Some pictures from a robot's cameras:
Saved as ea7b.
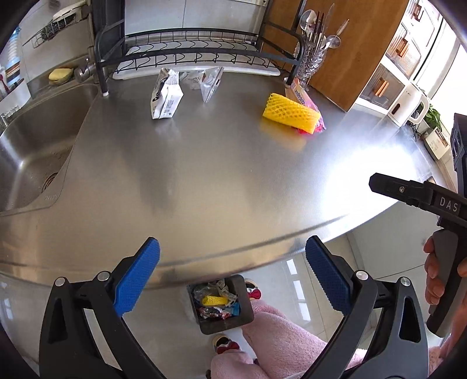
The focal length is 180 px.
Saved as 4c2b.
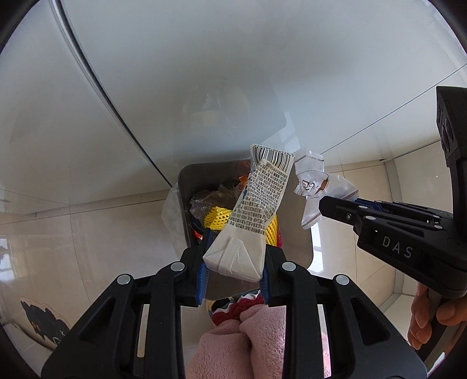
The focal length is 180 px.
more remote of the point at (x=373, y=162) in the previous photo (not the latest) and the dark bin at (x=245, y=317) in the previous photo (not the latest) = the dark bin at (x=245, y=317) in the previous photo (not the latest)
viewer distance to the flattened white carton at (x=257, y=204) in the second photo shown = 100 mm
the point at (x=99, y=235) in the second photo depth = 480 mm
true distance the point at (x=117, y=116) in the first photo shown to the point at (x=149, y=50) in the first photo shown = 240 mm
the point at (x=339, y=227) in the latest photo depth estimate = 678 mm
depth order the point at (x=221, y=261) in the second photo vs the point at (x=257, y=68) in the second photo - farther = the point at (x=257, y=68) in the second photo
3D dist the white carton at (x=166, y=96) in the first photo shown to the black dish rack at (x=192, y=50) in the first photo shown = 123 mm
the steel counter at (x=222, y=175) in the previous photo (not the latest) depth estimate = 207 mm
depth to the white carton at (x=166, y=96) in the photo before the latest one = 201 mm
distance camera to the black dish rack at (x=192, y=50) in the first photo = 235 mm
